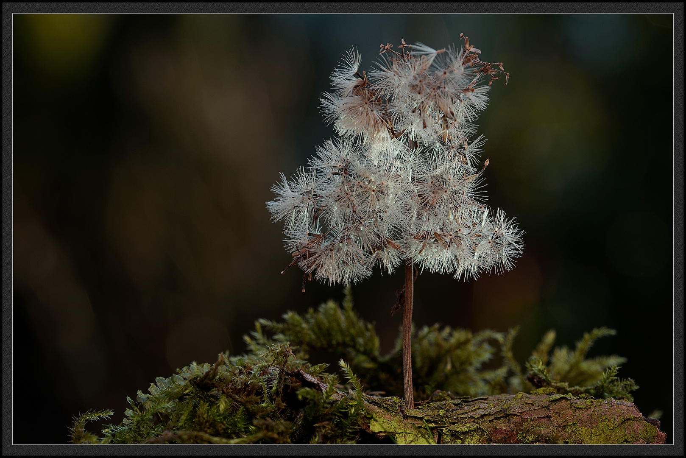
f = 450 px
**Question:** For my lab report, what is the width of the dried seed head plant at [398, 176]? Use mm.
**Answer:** Approximately 39 mm

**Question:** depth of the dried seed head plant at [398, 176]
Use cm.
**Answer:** Approximately 7.8 cm

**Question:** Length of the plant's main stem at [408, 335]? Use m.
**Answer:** Approximately 0.028 m

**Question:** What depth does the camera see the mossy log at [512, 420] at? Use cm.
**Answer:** Approximately 8.1 cm

